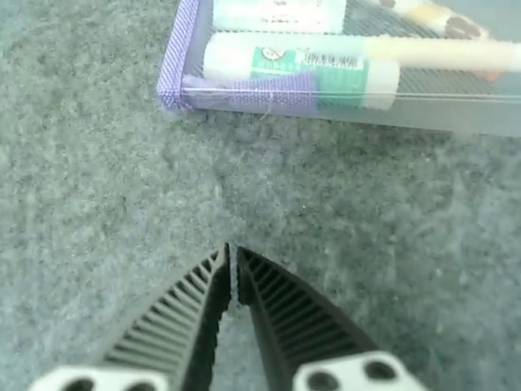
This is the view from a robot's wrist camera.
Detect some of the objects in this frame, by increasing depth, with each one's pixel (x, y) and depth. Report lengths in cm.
white tube: [473, 55]; 15.6 cm
clear purple pencil case: [455, 65]; 15.8 cm
white tube: [322, 16]; 16.6 cm

